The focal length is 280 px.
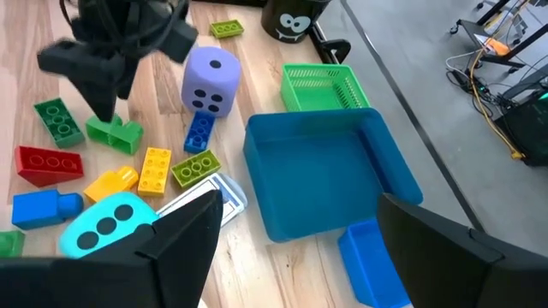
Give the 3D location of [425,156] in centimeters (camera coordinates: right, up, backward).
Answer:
(104.8, -1.6, -193.1)

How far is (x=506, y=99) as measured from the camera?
253.3 cm

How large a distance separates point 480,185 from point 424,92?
2.753 feet

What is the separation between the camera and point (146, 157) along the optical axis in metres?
0.38

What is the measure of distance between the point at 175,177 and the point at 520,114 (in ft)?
9.61

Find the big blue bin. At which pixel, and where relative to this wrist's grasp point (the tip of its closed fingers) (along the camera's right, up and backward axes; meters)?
[321,174], offset (0.070, -0.016, -0.371)

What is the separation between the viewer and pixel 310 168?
47.8cm

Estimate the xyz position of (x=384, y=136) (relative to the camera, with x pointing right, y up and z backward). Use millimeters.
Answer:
(194, 32, -490)

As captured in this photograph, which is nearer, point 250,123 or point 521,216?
point 250,123

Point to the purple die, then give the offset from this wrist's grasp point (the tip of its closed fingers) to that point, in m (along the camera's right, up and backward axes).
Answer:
(211, 79), offset (-0.100, 0.126, -0.287)

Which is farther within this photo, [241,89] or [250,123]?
[241,89]

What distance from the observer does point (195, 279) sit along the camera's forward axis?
0.08m

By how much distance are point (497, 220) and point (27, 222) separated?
2388mm

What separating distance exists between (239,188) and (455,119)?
2437 mm

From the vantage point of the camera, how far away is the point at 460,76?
101.33 inches

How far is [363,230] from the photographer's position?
0.42 meters

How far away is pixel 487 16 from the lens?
9.450 ft

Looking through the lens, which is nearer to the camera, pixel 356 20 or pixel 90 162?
pixel 90 162

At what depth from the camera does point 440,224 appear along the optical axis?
7.6 centimetres
